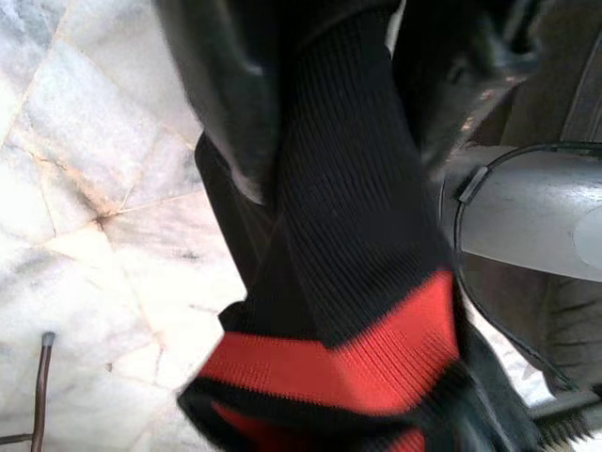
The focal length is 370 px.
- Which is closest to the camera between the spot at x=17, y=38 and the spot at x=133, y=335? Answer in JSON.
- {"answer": "spot at x=17, y=38"}
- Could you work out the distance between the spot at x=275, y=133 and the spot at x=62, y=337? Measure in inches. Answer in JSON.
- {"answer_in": 42.4}
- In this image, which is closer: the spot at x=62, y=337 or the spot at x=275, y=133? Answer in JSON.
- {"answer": "spot at x=275, y=133"}
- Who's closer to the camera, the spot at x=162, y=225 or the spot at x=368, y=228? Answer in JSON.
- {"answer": "spot at x=368, y=228"}
